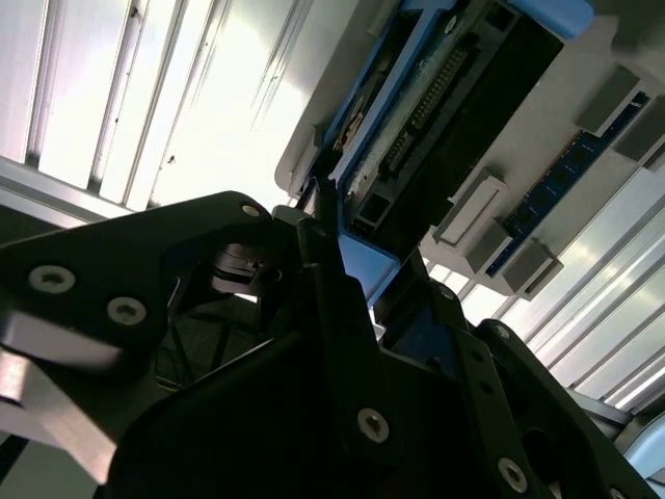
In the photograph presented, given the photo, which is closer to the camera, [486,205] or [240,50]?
[240,50]

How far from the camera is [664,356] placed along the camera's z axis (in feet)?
1.202

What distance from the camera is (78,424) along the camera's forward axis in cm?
5.8

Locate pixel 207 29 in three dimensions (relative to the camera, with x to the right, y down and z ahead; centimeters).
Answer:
(-7.0, -12.4, 23.2)

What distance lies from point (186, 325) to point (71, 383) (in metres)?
1.359

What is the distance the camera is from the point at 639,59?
0.764ft

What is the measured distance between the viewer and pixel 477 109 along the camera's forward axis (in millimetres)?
102

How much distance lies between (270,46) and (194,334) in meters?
1.233

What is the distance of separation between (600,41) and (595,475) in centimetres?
24.0

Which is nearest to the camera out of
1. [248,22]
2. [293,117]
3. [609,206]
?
[248,22]

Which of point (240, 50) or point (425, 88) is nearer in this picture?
point (425, 88)

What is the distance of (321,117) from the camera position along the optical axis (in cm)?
25.4

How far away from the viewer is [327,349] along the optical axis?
7.3cm

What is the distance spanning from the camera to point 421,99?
0.107m

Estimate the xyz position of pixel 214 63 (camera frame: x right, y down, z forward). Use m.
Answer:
(-0.068, -0.108, 0.242)

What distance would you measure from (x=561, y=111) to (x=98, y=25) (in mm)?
276

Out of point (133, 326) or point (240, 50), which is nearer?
point (133, 326)

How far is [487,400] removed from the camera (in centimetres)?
8.1

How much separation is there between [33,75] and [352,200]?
0.234 meters

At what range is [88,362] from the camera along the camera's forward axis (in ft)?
0.198

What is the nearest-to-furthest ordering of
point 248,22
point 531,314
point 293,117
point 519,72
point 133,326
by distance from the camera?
point 133,326 < point 519,72 < point 248,22 < point 293,117 < point 531,314

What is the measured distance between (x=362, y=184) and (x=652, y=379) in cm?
41.5

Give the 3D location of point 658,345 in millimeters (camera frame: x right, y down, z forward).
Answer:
(289, 87, 360)
